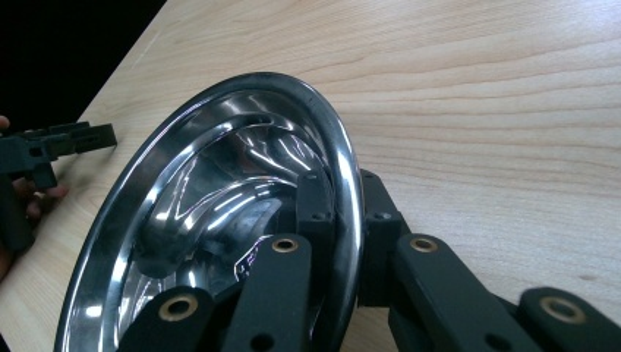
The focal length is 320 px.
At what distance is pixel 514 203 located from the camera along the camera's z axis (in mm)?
114

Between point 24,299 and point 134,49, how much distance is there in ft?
1.322

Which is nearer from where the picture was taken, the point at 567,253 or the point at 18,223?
the point at 567,253

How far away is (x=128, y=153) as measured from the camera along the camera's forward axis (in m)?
0.322

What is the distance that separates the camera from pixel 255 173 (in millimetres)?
168

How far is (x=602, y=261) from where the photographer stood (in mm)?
94

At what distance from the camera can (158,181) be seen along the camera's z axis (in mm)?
178

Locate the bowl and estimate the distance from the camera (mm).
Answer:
(220, 213), 171 mm

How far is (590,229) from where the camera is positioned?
0.099 m

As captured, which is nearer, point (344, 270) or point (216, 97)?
point (344, 270)

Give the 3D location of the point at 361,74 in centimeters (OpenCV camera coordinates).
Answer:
(3.2, -6.3, 19.4)

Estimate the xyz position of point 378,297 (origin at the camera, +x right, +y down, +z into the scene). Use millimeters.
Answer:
(18, 31, 81)

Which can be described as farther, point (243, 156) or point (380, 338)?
point (243, 156)

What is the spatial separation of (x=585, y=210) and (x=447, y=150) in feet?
0.169

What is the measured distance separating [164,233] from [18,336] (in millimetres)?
203

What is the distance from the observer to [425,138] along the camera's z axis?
0.147m

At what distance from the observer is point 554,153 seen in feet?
0.379
